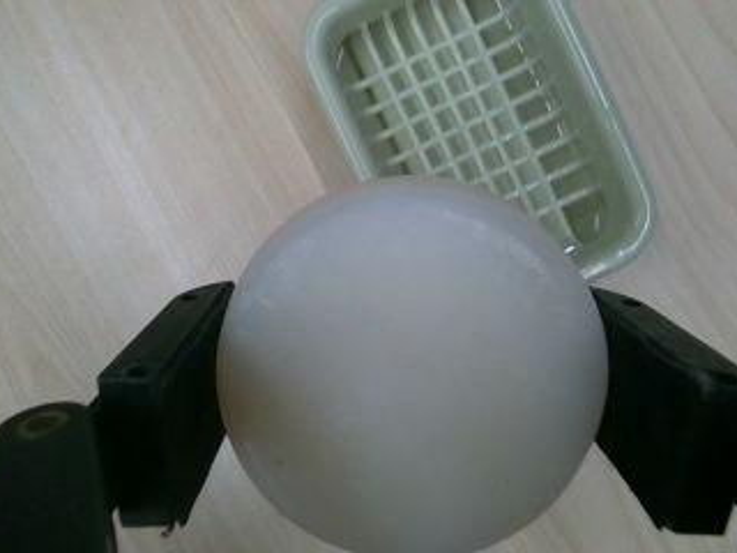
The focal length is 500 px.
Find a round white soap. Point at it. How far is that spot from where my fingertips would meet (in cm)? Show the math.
Where the fingertips would meet: at (391, 305), depth ≈ 11.2 cm
Round white soap: at (411, 360), depth ≈ 7.5 cm
Ahead = object depth − fingertip depth = 7.5 − 11.2 = -3.7 cm
Right of the fingertips ≈ 0.0 cm
Down from the fingertips ≈ 0.6 cm
Distance = √(ahead² + right² + down²) = √((-3.7)² + 0.0² + 0.6²) = 3.7 cm
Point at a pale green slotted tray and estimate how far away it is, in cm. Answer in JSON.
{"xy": [461, 91], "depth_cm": 18.2}
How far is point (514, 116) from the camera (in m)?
0.181
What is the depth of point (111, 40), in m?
0.197
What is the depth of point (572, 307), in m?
0.077
